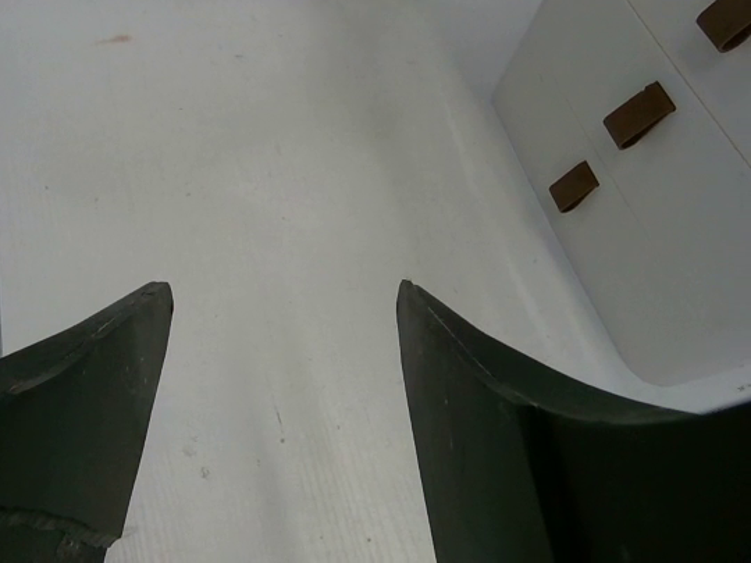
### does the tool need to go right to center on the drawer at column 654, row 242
yes

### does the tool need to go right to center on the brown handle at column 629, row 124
yes

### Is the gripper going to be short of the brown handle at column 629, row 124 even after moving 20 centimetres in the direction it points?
no

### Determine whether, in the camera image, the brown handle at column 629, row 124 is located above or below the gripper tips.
above

